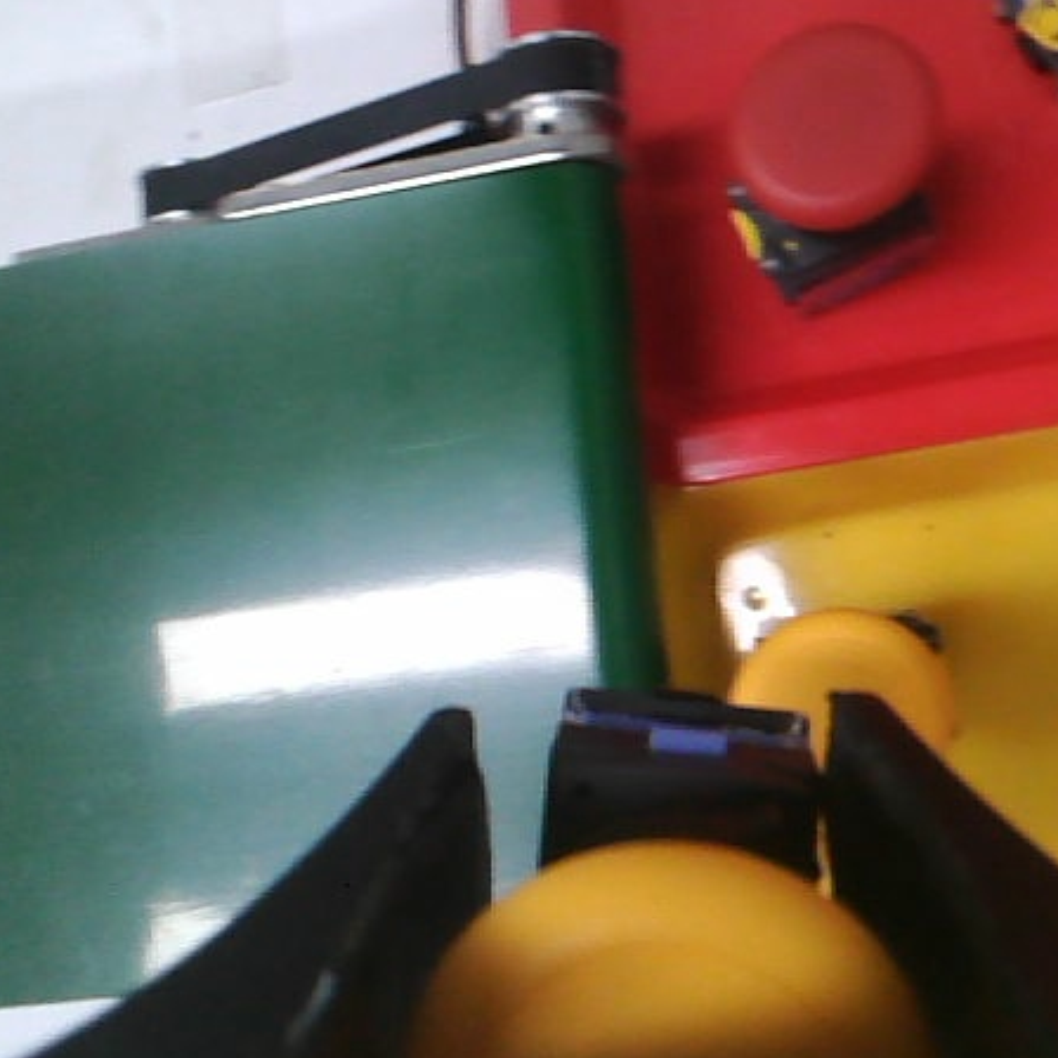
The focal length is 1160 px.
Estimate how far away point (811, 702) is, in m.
0.205
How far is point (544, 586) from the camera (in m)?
0.224
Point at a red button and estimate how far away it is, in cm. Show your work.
Position in the image: (837, 112)
Edge pixels: (789, 221), (884, 31)
Span in the image = sqrt((884 - 789)**2 + (221 - 31)**2) = 212 px
Real span ~ 3.8 cm
Depth = focal length * real span / span in the image = 1160 * 3.8 / 212 = 20.8 cm
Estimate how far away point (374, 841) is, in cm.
8.7
